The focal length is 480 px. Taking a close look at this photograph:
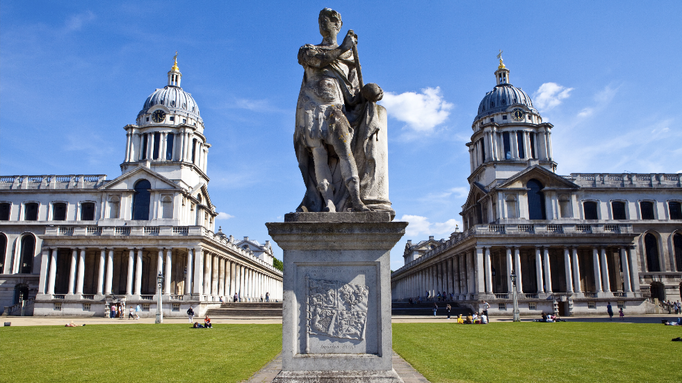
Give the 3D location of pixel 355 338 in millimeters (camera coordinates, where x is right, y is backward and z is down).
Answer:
(171, -5594, 1727)

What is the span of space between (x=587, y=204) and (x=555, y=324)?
36645 mm

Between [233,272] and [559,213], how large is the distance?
43970 mm

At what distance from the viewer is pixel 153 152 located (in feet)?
211

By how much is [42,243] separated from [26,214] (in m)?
11.2

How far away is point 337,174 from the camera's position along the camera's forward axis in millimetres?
6516

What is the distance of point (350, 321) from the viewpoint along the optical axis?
221 inches

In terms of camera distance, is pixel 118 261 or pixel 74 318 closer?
pixel 74 318

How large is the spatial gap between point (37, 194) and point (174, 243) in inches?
980

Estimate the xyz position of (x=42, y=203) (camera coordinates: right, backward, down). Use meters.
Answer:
(-39.85, -63.62, 1.58)

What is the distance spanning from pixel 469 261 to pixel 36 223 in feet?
181

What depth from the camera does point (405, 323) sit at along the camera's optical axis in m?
34.4

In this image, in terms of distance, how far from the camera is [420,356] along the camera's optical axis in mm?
13789

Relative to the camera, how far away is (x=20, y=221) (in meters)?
62.4

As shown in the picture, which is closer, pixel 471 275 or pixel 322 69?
pixel 322 69

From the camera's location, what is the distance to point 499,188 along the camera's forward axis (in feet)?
192

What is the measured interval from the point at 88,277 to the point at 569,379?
5831cm

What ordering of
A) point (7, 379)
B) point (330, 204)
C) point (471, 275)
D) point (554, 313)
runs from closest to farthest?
point (330, 204) → point (7, 379) → point (554, 313) → point (471, 275)

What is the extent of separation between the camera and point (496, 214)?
5897 cm

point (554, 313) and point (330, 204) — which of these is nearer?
point (330, 204)

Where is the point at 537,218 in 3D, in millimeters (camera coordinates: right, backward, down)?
(24500, -59438, 3376)

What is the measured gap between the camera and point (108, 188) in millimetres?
59656

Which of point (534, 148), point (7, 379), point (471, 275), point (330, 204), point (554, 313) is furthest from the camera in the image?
point (534, 148)
